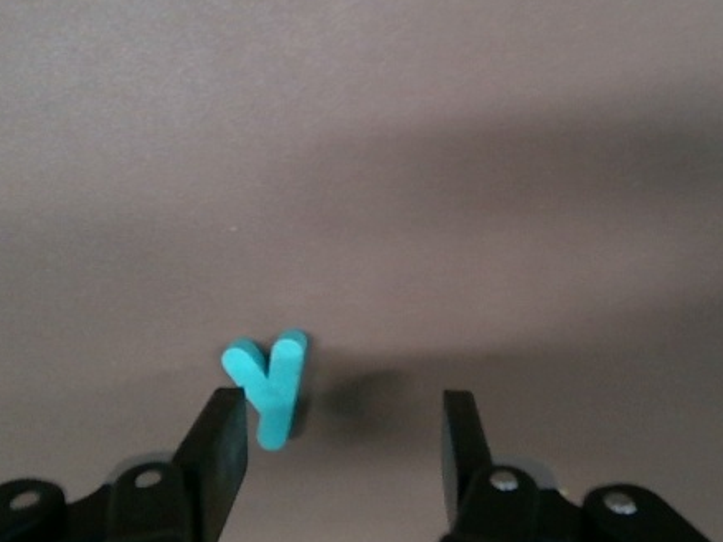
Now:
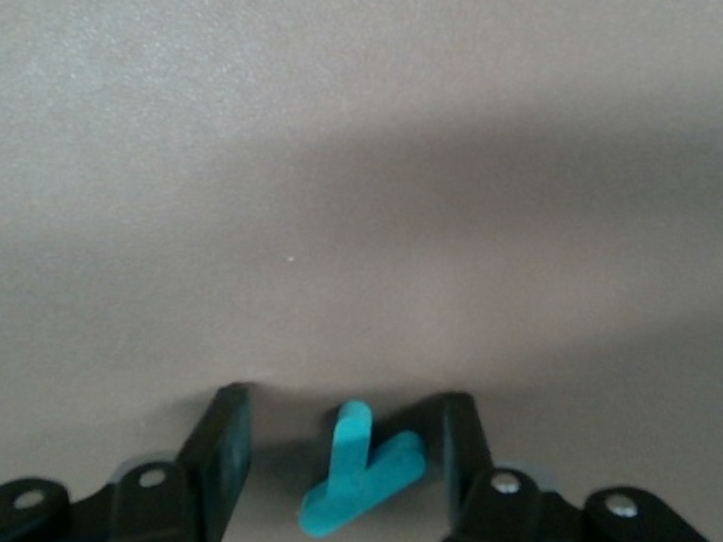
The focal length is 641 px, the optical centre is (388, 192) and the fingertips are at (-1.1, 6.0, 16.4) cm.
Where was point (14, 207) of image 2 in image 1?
[9, 181]
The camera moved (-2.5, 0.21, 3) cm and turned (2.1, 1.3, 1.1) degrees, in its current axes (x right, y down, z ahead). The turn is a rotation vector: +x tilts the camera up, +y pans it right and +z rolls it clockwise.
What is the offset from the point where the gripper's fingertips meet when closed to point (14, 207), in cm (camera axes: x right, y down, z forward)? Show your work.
In image 1: (9, 181)
Lens distortion: small
Without the rotation = (9, 181) rotated by (-2.1, -1.3, -1.1) degrees = (-11, 212)
Shift in x = -11 − 14 = -25 px
Pixels from centre = -11 − 388 = -399 px
Depth = (focal length × move right − pixels from centre × move ahead) / shift = (641 × (-2.5) − (-399) × 3) / (-25) = (-1602.5 − (-1197)) / (-25) = -405.5 / (-25) = 16.2 cm
Right of the camera ≈ -9.6 cm
Down from the camera ≈ 0.4 cm
From the fingertips = (right, down, depth) − fingertips = (-9.6, 0.4, 16.2) − (-1.1, 6.0, 16.4) = (-8.5, -5.6, -0.2) cm
Would the fingertips close on that exact spot? no
